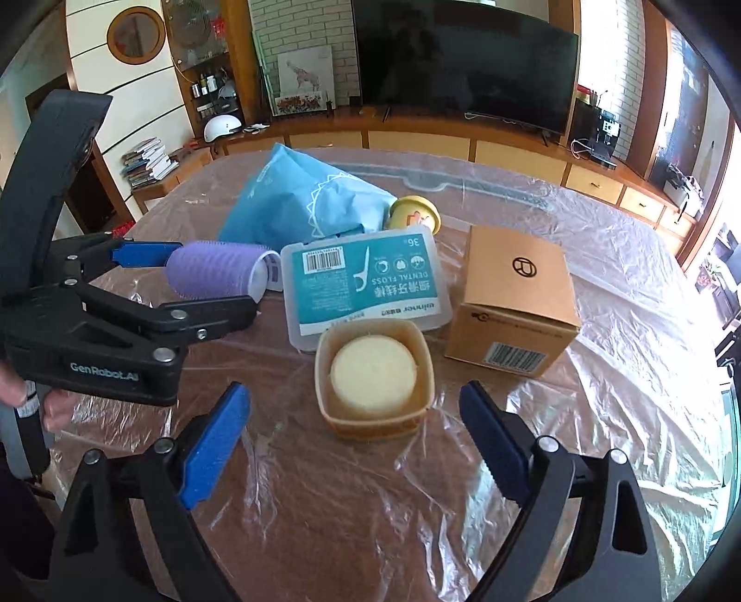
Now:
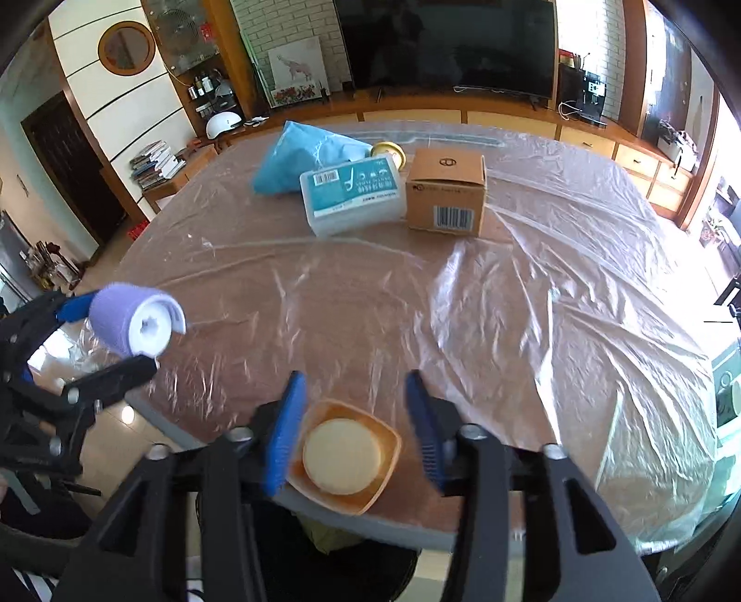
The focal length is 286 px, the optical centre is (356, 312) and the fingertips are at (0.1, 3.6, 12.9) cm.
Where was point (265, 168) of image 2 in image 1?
[238, 212]
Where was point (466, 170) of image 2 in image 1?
[551, 292]
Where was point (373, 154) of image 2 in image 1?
[398, 218]
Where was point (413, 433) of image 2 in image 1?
out of view
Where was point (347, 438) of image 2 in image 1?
out of view
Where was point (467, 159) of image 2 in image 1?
[550, 266]
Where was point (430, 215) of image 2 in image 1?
[482, 350]
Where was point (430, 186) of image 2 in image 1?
[500, 318]
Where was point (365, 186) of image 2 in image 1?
[387, 286]
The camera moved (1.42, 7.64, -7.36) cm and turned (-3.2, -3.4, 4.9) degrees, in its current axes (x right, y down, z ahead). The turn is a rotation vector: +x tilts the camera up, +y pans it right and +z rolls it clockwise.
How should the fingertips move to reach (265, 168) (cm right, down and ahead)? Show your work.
Match in image 1: (238, 212)
Lens distortion: too large to triangulate
Depth by eye ≈ 25.7 cm
Right of the camera ≈ -9.5 cm
Down from the camera ≈ -14.9 cm
From the fingertips = (right, down, depth) − fingertips = (-9.5, -14.9, 25.7) − (0.1, 3.6, 12.9) = (-9.6, -18.5, 12.8) cm
Between the fingers? no
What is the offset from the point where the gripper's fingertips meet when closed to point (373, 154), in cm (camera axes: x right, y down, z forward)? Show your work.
Match in image 1: (398, 218)
Lens distortion: too large to triangulate
Depth by eye ≈ 24.9 cm
Right of the camera ≈ 1.6 cm
Down from the camera ≈ -15.4 cm
From the fingertips = (right, down, depth) − fingertips = (1.6, -15.4, 24.9) − (0.1, 3.6, 12.9) = (1.5, -19.0, 12.0) cm
Between the fingers? no
